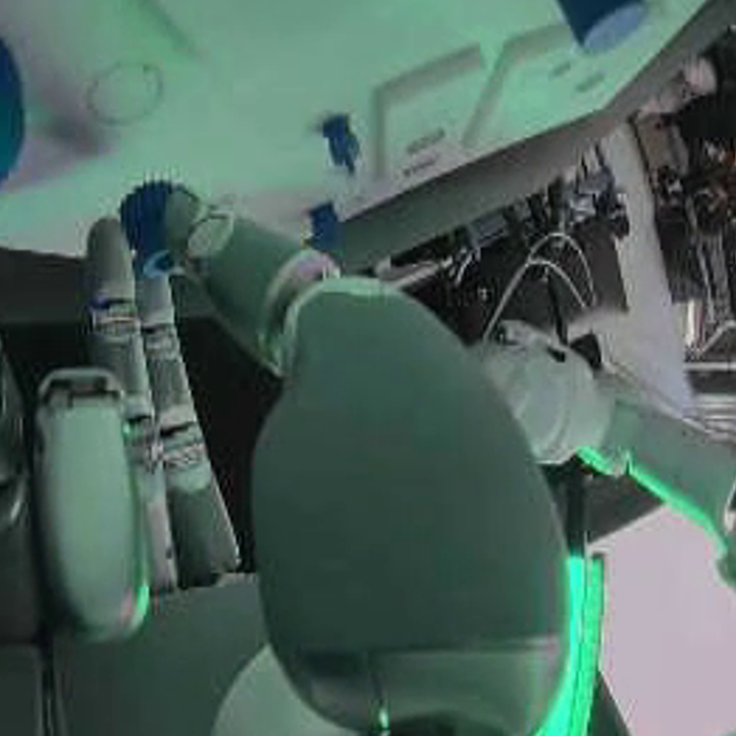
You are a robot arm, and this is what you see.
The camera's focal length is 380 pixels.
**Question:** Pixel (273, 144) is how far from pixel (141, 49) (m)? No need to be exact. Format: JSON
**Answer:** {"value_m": 0.09}

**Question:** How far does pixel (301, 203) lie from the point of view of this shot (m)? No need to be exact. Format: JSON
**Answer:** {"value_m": 0.24}

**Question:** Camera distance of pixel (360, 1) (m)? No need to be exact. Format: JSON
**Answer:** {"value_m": 0.09}

